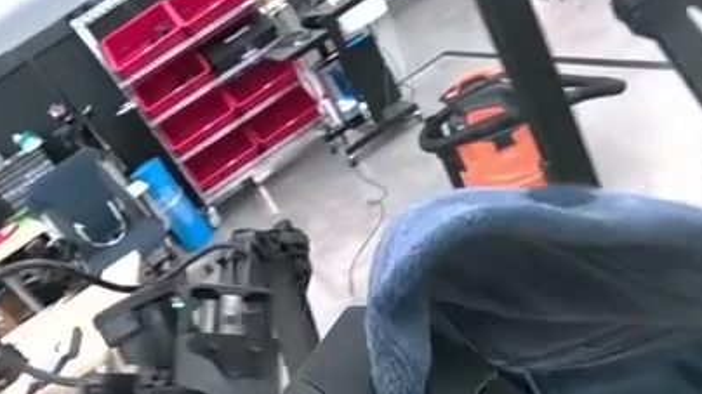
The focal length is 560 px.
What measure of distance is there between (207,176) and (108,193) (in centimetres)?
104.4

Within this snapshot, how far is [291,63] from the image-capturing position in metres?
4.39

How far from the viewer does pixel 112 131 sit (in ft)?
14.97

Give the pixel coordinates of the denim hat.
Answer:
[602,269]

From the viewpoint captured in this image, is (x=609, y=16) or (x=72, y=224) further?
(x=609, y=16)

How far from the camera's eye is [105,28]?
437.7cm

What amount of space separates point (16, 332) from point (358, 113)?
2863 millimetres

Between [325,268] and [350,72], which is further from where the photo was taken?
[350,72]

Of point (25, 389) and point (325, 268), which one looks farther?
point (325, 268)

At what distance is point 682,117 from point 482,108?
3.392ft

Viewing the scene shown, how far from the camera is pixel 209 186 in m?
4.45

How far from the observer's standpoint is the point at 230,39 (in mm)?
4438

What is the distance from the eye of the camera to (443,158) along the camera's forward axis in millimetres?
2647

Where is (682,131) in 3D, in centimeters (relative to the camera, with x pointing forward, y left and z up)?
(263.4, -150.5, 29.7)

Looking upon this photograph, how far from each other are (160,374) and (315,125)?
425.5 cm

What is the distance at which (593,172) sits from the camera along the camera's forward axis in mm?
575

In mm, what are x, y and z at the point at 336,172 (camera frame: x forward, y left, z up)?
(4191, 114, 174)

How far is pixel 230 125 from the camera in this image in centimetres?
440.1
